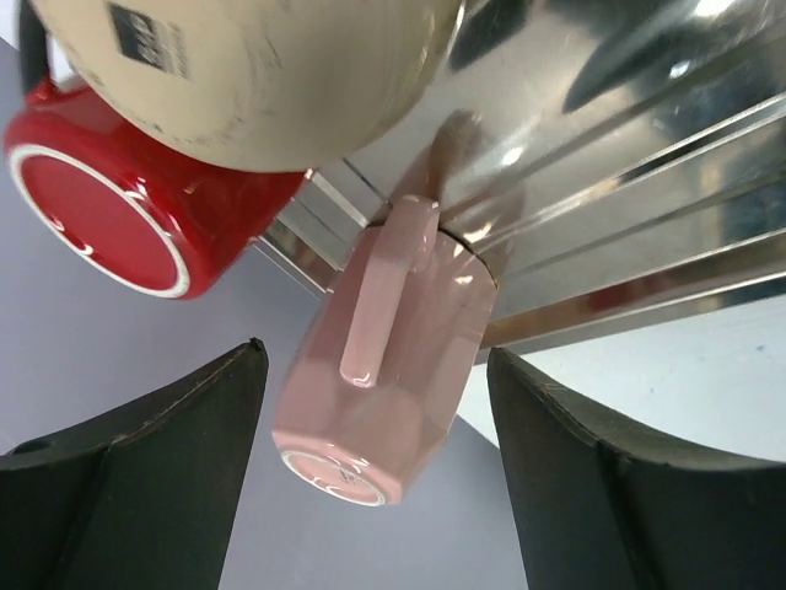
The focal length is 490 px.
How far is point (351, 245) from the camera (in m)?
0.258
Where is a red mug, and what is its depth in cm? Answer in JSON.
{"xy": [162, 220], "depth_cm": 14.8}
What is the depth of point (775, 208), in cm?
16.0
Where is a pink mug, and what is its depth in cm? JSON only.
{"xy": [377, 377], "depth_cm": 18.0}
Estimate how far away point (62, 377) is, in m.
0.255
